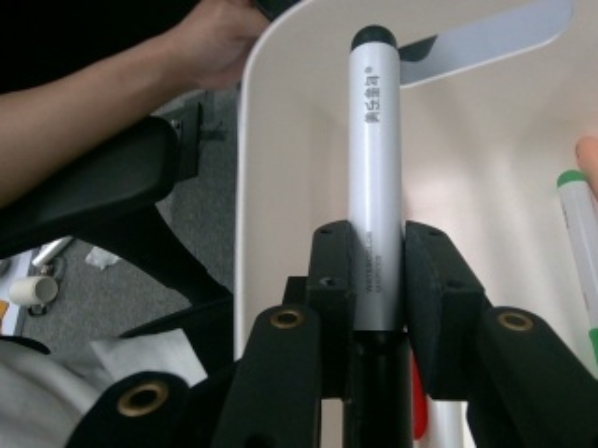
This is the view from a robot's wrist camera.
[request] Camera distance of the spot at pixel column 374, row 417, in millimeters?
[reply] 82
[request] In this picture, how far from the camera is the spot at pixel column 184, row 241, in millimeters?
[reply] 1219
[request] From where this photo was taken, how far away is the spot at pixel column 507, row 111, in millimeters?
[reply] 213
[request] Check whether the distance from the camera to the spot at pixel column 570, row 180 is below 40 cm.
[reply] yes
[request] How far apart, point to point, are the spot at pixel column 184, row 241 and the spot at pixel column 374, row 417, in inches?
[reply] 46.8
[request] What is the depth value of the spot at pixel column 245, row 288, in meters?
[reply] 0.120
